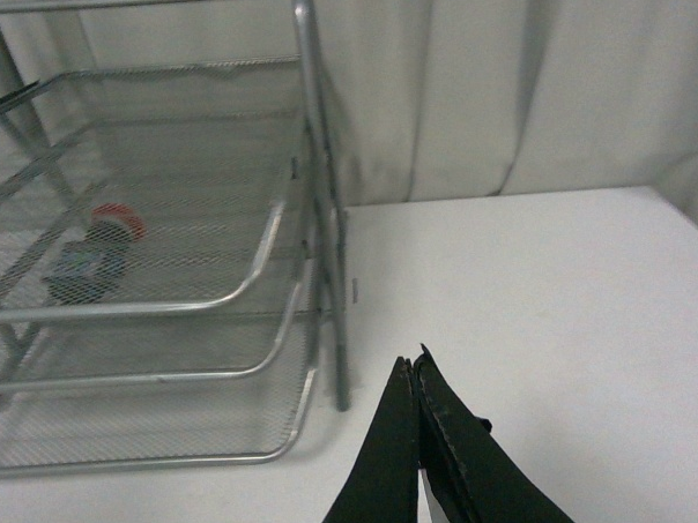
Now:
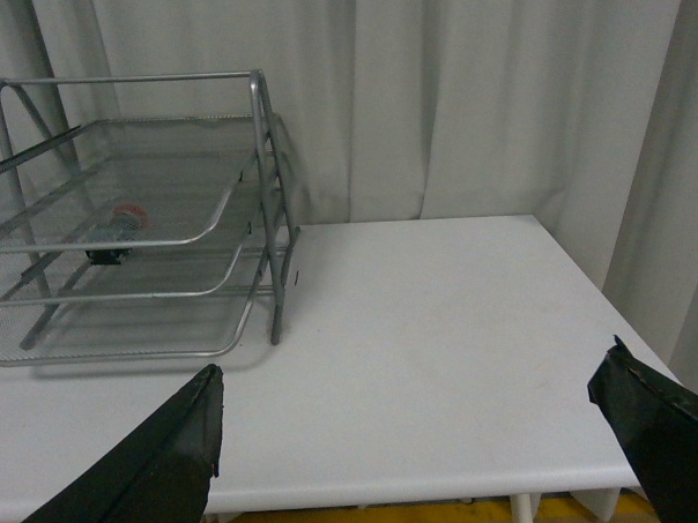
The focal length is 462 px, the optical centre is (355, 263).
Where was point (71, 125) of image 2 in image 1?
[24, 77]
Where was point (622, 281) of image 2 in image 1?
out of view
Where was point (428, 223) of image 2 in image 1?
[515, 201]
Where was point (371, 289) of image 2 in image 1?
[463, 308]
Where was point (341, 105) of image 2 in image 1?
[410, 40]
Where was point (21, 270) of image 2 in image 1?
out of view
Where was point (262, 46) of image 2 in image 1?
out of view
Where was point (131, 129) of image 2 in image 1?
[112, 84]
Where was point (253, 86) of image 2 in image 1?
[300, 9]
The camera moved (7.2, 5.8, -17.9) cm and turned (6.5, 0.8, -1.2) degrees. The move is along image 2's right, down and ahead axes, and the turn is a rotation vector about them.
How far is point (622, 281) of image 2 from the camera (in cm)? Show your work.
Match in image 1: out of view, so can't triangulate
Depth ≈ 78.9 cm
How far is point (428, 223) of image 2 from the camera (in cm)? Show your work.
Match in image 1: (515, 201)
Lens distortion: small
Corrected for the turn = (515, 201) rotated by (-6.5, -0.8, 1.2) degrees = (507, 257)
Shift in x = 507 - 428 = 79 px
Pixels from centre = 507 - 355 = 152 px
Depth = (focal length * move right - pixels from centre * move ahead) / shift = (462 * 7.2 - 152 * (-17.9)) / 79 = (3326.4 - (-2720.8)) / 79 = 6047.2 / 79 = 76.5 cm
